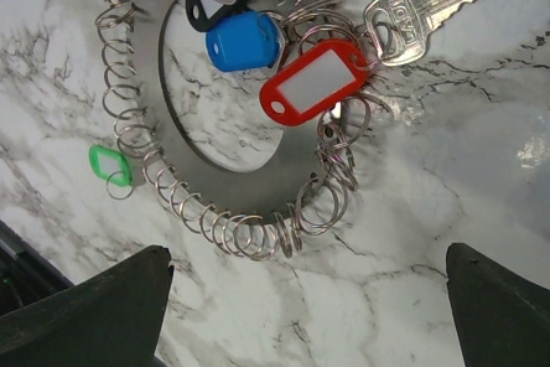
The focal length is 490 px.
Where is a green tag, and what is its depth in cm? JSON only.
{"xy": [112, 168], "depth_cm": 31.6}
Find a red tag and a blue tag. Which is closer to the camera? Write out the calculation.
Red tag: pixel (323, 76), depth: about 17.8 cm
Blue tag: pixel (243, 44), depth: about 20.1 cm
Depths: 17.8 < 20.1
Answer: red tag
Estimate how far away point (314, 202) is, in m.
0.217
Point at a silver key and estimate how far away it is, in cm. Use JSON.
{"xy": [411, 16], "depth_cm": 16.1}
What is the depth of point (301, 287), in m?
0.243
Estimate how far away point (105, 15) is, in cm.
26.8
